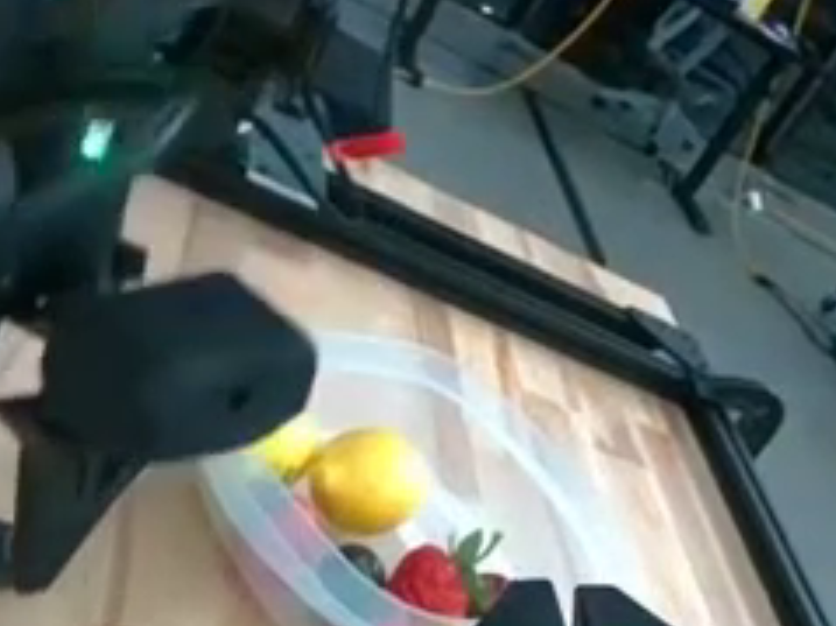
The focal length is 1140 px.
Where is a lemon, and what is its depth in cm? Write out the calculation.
Location: (362, 477)
Endpoints: (314, 489), (428, 470)
Apparent size = sqrt((428 - 314)^2 + (489 - 470)^2) = 116 px
Real size ≈ 4.9 cm
Depth = focal length * real size / apparent size = 1140 * 4.9 / 116 = 48.2 cm
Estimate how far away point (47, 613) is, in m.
0.365
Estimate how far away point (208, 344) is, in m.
0.267
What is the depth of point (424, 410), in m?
0.541
